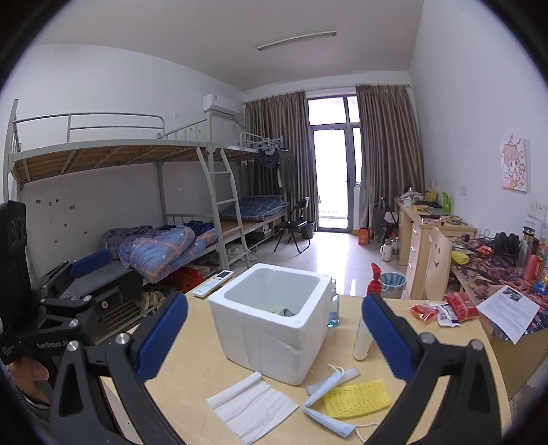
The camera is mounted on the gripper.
**So how far away from us is the surface at (154, 204) in this picture, in feet? Answer in JSON.**
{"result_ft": 7.9}

**distance camera the surface at (449, 256)
Measure in feet. Answer in JSON.**
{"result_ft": 2.2}

**how far away is the surface at (170, 172) from the camera in this shot
Measure in feet. Answer in JSON.**
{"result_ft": 8.6}

**How far away from the viewer does the surface at (410, 161) sit, in feet? Answer in JSON.**
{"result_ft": 9.2}

**How far away does the surface at (227, 79) sit from the point where this was shot, in feet? Answer in JSON.**
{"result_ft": 10.5}

**Check whether the surface at (300, 394) lies at a greater depth than the surface at (409, 204). Answer in JSON.**
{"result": false}

